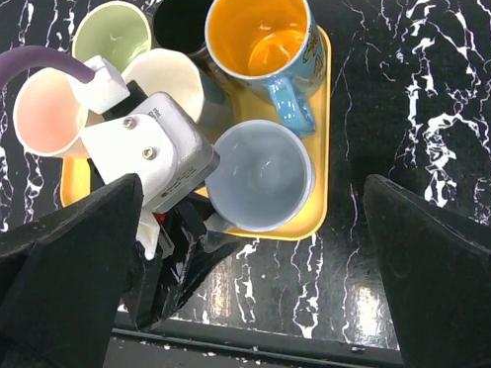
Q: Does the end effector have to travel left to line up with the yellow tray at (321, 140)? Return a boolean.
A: false
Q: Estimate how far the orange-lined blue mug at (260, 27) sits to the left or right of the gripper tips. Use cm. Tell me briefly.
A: 0.7cm right or so.
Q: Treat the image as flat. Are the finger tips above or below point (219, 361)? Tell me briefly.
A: The finger tips appear above point (219, 361) in the image.
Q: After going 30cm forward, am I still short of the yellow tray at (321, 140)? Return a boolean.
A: false
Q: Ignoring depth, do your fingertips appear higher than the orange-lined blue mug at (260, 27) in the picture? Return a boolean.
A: False.
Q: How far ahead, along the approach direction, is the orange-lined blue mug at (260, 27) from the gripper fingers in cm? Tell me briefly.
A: I'd say 23.8cm.
